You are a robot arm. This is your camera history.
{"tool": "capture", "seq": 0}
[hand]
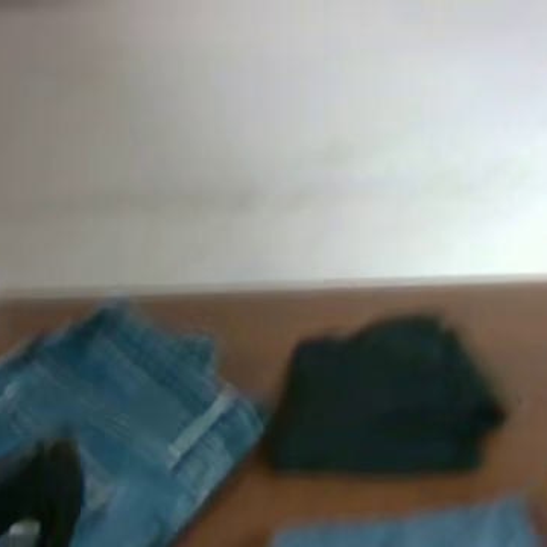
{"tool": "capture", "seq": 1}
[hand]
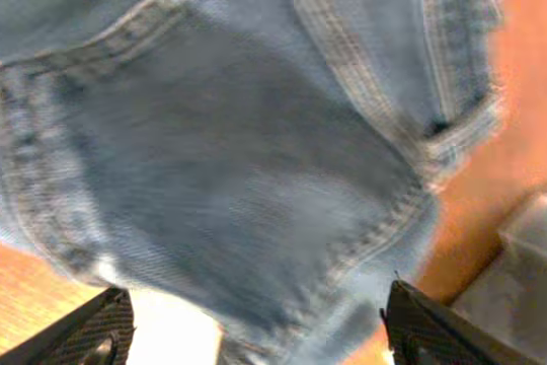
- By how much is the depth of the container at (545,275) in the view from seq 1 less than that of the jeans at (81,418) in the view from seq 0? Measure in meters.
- 0.084m.
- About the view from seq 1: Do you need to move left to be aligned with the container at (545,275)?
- No.
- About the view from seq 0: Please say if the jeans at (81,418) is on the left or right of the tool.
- Left.
